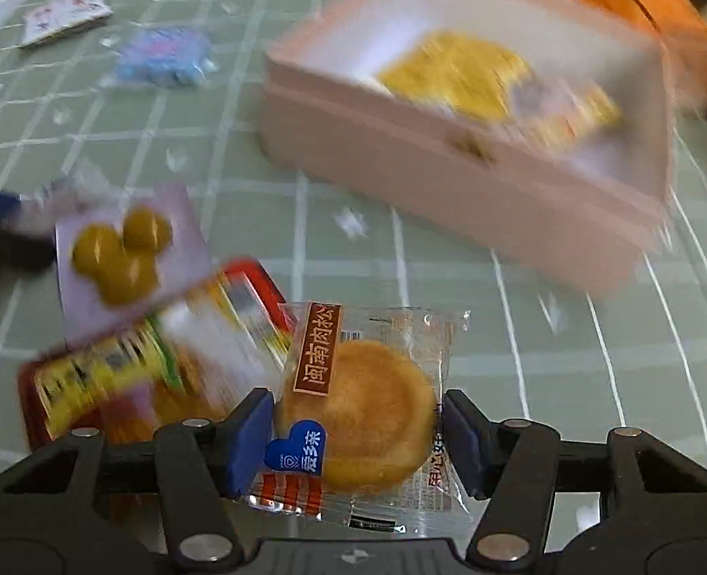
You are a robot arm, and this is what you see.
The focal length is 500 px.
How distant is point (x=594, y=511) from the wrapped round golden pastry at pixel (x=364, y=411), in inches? I get 4.4 inches.
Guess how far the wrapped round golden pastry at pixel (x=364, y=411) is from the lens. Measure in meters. About 0.133 meters from the camera.
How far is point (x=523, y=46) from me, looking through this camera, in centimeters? 32.5 centimeters or so.
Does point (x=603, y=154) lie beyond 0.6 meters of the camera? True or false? false
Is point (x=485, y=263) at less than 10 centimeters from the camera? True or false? false
